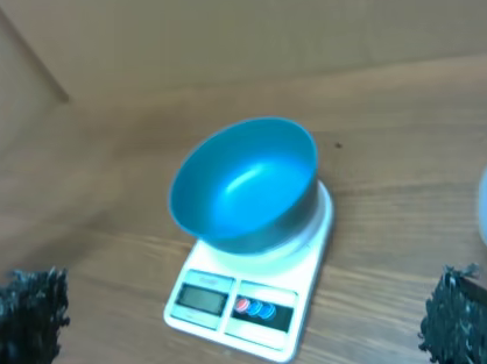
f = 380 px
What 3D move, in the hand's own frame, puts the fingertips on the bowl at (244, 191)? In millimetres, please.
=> Left by 12 millimeters, down by 165 millimeters, forward by 333 millimeters
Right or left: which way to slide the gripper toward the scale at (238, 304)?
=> Left
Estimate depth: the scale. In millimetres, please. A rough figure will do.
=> 380 millimeters
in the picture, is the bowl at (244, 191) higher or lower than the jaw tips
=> Higher
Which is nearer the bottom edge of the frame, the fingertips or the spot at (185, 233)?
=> The fingertips
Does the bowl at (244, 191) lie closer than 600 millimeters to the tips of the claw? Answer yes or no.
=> Yes
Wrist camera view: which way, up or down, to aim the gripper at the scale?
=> Down
